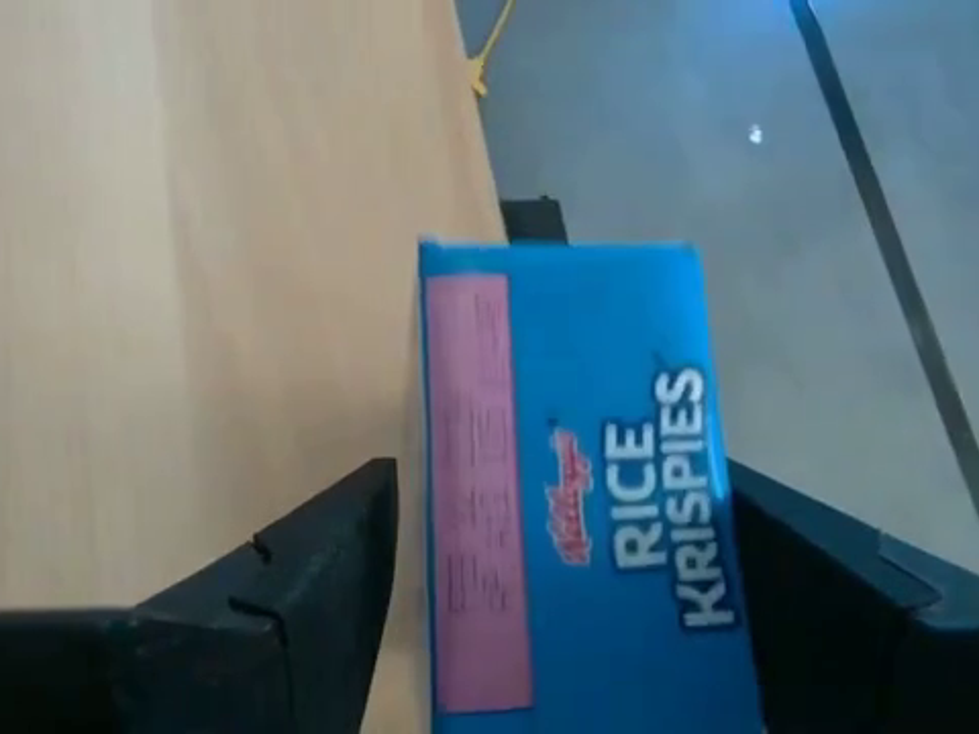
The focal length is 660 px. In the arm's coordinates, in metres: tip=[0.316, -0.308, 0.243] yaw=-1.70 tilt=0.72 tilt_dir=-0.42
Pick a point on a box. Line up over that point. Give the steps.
Box: at (572, 469)
Going straight down, the gripper lands at: (554, 480)
Error right in the picture ≈ -0.006 m (as if seen from straight overhead; perspective puts the point's pixel right of the landing spot)
Error up in the picture ≈ -0.003 m
Picture right, in the arm's axes = (cos(yaw), sin(yaw)) = (cos(-1.70), sin(-1.70)) = (-0.129, -0.992)
Picture up, in the arm's axes = (-sin(yaw), cos(yaw)) = (0.992, -0.129)
Move = error right · picture right + error up · picture up = -0.006 · (-0.129, -0.992) + (-0.003) · (0.992, -0.129) = (-0.002, 0.006) m
Target = tip + move = (0.316, -0.308) + (-0.002, 0.006) = (0.314, -0.302) m
Distance to move = √((-0.002)² + 0.006²) = 0.006 m
Lined up before moving (within 0.02 m)? 0.006 < 0.02, so yes
